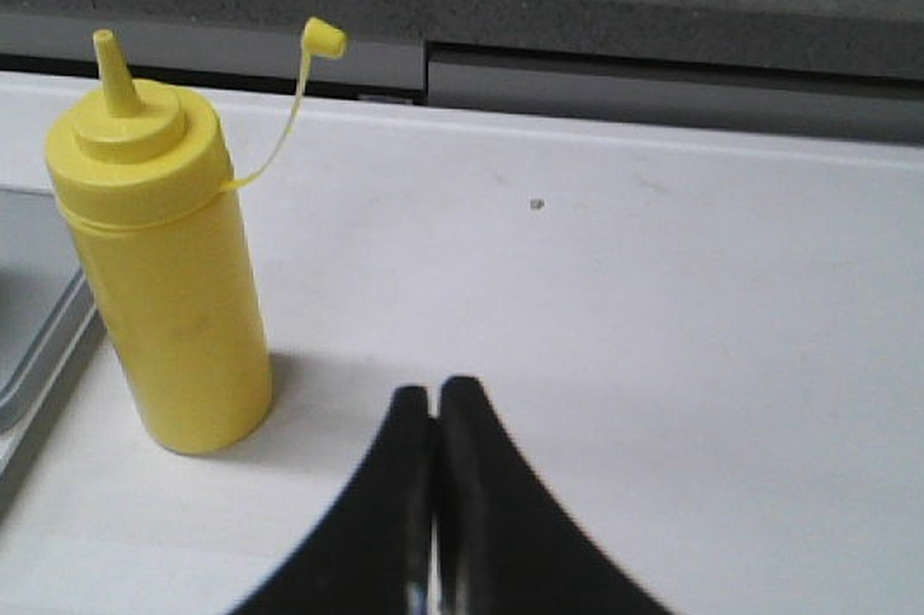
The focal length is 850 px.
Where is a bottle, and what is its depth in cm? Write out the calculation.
Location: (136, 156)
Edges: (82, 262), (240, 216)
Apparent span = √((240 - 82)² + (262 - 216)²) = 165 px
Physical span ≈ 5.7 cm
Distance = focal length · physical span / apparent span = 850 · 5.7 / 165 = 29.4 cm
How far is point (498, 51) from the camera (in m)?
0.59
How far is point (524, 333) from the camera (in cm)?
44.6
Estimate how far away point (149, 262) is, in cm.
29.7
